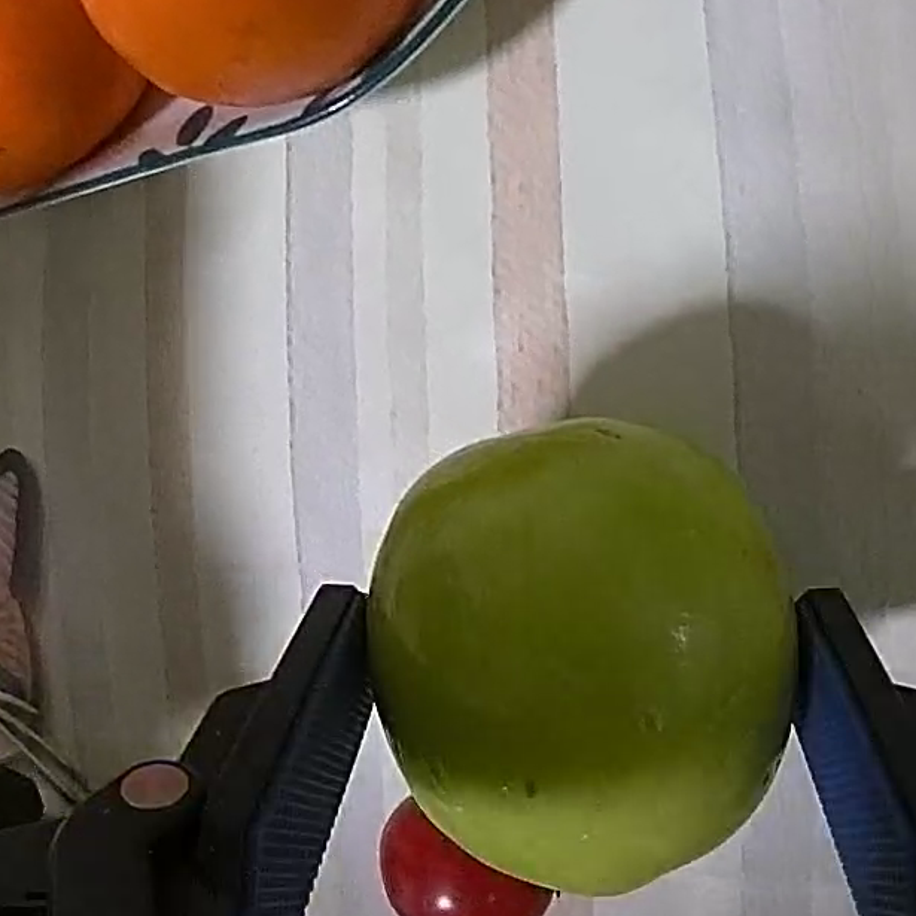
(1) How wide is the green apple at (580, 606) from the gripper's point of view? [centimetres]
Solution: ~4.8 centimetres
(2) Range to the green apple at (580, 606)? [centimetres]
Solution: ~9.1 centimetres
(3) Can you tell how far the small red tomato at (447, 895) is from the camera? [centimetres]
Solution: ~13.1 centimetres
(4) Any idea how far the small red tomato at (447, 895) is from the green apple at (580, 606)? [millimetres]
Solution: ~76 millimetres
